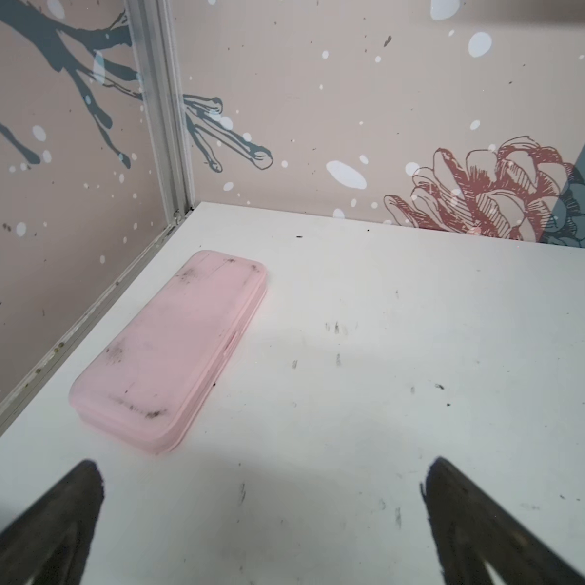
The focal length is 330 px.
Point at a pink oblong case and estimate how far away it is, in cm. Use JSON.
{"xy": [140, 393], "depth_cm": 24.0}
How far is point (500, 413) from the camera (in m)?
0.256
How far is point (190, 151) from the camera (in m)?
0.528
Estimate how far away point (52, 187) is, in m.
0.343
